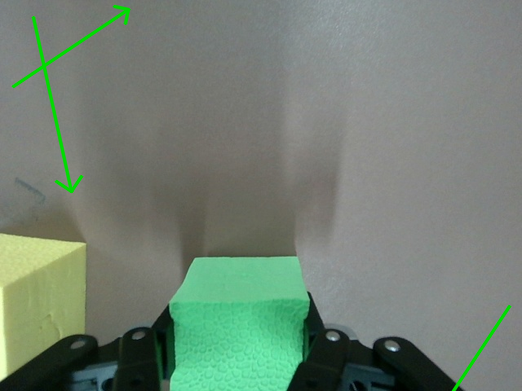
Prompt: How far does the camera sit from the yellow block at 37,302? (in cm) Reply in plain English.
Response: From the viewpoint of this photo, the yellow block at 37,302 is 15.2 centimeters away.

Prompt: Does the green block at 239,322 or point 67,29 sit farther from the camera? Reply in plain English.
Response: Looking at the green block at 239,322 and point 67,29, the one further back is point 67,29.

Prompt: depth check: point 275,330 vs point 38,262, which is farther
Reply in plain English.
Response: In terms of distance to the camera, between point 275,330 and point 38,262 the larger belongs to point 38,262.

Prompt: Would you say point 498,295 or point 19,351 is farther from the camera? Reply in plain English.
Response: Between point 19,351 and point 498,295, the one that lies farther from the camera is point 498,295.

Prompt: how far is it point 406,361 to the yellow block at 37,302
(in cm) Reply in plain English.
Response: The vector from point 406,361 to the yellow block at 37,302 has a length of 16.4 centimeters.

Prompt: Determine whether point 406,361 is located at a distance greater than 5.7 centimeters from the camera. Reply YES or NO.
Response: YES

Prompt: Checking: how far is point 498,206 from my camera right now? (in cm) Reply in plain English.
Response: From the viewpoint of this photo, point 498,206 is 18.0 centimeters away.

